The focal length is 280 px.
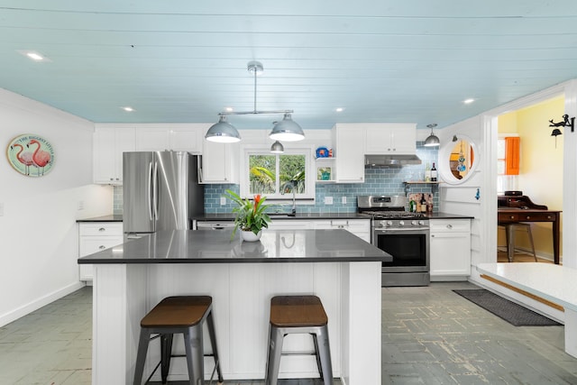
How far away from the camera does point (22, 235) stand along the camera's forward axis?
307 centimetres

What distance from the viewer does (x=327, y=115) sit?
3840mm

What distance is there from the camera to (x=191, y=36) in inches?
73.9

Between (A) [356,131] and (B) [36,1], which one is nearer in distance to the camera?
(B) [36,1]

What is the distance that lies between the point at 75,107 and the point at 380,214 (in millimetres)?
4310

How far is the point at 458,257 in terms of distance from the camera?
13.2 ft

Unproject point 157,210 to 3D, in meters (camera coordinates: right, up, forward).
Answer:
(-1.78, -0.24, 3.79)

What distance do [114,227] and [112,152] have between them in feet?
3.83

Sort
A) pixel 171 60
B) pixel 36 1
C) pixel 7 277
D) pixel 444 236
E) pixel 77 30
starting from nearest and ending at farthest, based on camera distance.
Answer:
pixel 36 1
pixel 77 30
pixel 171 60
pixel 7 277
pixel 444 236

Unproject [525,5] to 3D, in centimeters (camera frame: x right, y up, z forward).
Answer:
(134, 106, 159)

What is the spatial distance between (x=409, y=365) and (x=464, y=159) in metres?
3.49

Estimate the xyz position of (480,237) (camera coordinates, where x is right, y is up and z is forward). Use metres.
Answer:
(2.64, -0.62, 3.84)

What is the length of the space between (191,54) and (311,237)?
1692mm

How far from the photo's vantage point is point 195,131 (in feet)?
14.0

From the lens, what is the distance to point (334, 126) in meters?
4.37

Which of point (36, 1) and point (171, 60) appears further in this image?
point (171, 60)

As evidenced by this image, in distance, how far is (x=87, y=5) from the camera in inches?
61.9

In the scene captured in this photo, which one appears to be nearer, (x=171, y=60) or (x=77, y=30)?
(x=77, y=30)

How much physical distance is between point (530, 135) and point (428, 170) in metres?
2.20

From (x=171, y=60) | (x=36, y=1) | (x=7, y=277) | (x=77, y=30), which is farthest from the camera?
(x=7, y=277)

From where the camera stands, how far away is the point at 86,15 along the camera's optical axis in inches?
65.4

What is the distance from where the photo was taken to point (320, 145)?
15.1ft

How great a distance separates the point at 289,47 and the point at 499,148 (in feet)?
17.0
